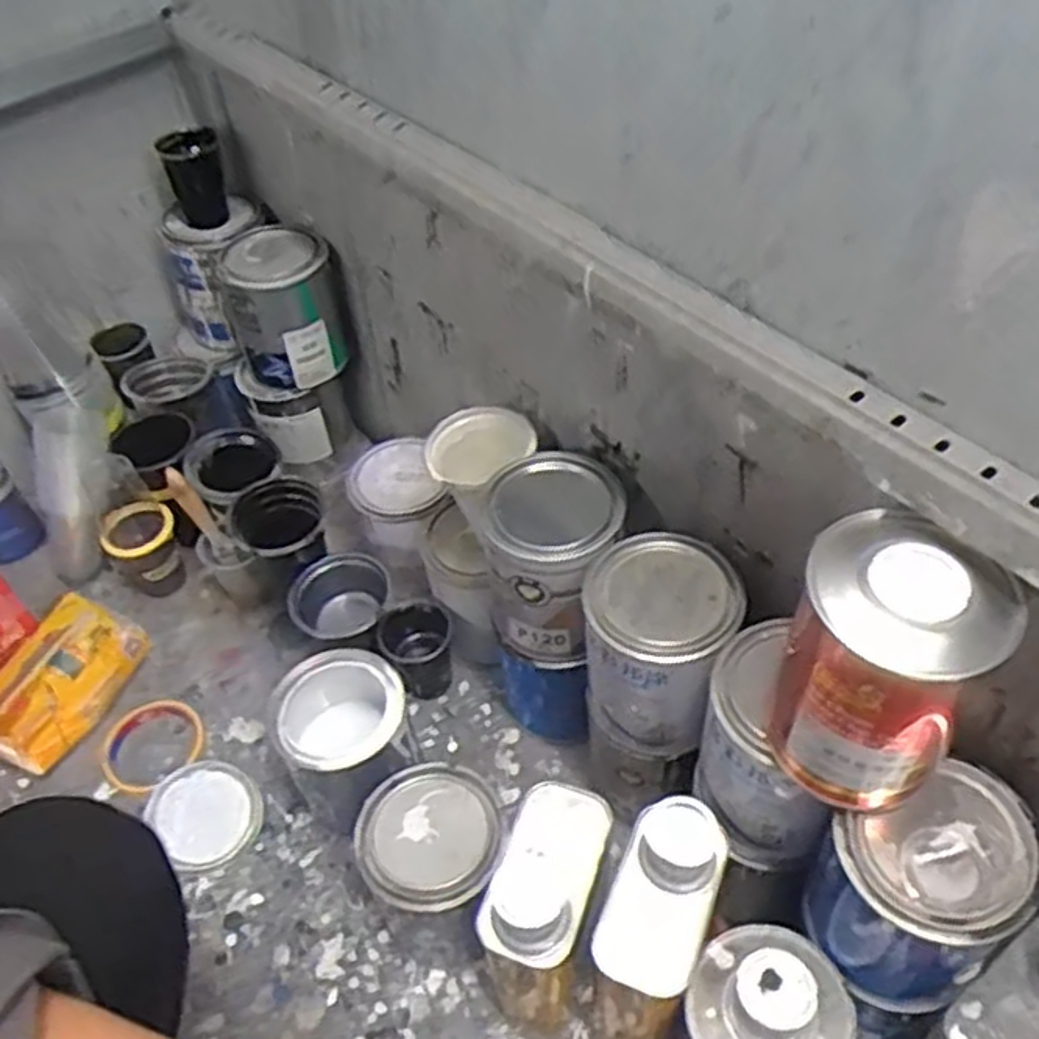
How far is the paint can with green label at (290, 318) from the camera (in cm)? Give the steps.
Opposite edges: (265, 225), (302, 391)
Actual size ≈ 17.6 cm
Apparent size = √((302 − 265)² + (391 − 225)²) = 170 px
Focal length ≈ 970 px
Distance from the camera = focal length × actual size ÷ apparent size = 970 × 17.6 ÷ 170 = 100.4 cm
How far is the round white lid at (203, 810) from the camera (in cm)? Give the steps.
Opposite edges: (161, 843), (255, 782)
Actual size ≈ 9.9 cm
Apparent size = √((255 − 161)² + (843 − 782)²) = 112 px
Distance from the camera = focal length × actual size ÷ apparent size = 970 × 9.9 ÷ 112 = 85.7 cm
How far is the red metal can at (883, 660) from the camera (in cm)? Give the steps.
Opposite edges: (951, 535), (798, 784)
Actual size ≈ 15.6 cm
Apparent size = √((951 − 798)² + (784 − 535)²) = 292 px
Distance from the camera = focal length × actual size ÷ apparent size = 970 × 15.6 ÷ 292 = 51.8 cm
